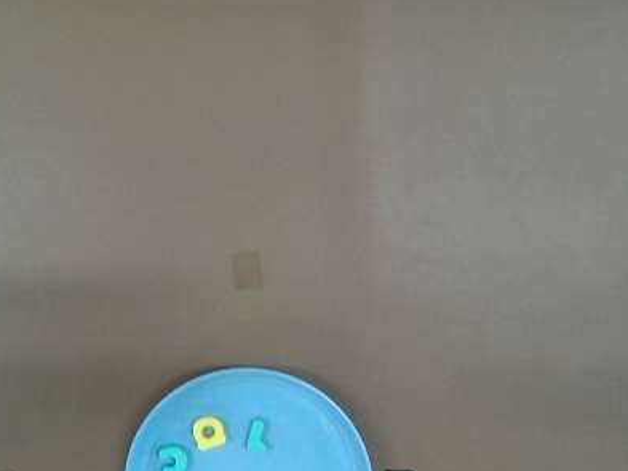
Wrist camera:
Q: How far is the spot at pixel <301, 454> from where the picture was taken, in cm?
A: Roughly 50.1 cm.
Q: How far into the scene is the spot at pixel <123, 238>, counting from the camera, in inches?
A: 19.5 in, roughly.
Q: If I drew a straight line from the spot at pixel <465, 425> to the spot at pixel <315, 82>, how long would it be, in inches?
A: That's roughly 12.0 in.
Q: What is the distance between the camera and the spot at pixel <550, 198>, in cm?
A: The camera is 52.2 cm from the spot at pixel <550, 198>.
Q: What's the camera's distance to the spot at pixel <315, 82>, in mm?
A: 509 mm or so.
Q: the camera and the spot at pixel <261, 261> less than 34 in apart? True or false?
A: True
